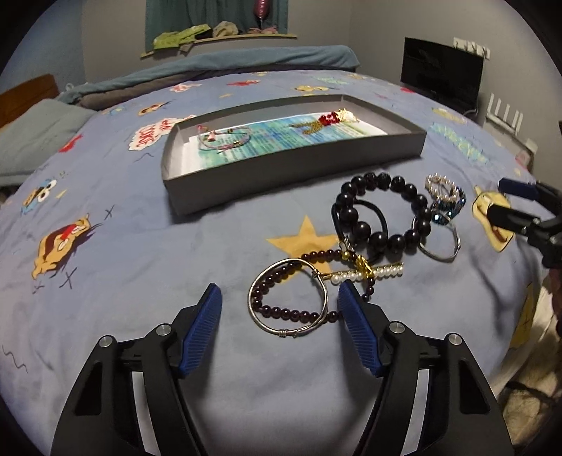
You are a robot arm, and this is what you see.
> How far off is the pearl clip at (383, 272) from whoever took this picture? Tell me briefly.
From where the picture was taken, the pearl clip at (383, 272) is about 13.4 cm away.
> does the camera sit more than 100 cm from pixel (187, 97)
No.
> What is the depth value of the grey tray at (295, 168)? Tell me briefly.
From where the picture was taken, the grey tray at (295, 168) is about 17.5 cm away.
